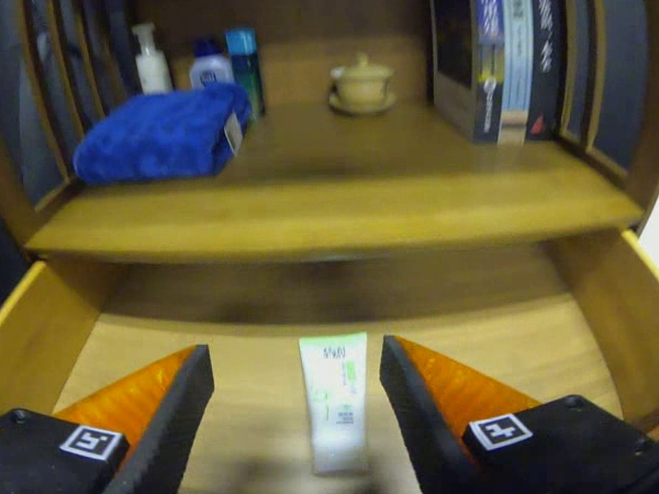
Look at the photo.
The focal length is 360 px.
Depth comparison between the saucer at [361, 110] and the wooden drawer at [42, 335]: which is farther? saucer
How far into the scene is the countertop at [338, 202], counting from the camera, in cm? 27.0
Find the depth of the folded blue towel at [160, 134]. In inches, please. 11.5
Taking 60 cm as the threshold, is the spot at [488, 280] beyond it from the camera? no
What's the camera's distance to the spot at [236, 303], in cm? 34.6
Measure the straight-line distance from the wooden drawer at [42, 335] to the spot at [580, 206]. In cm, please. 46.7
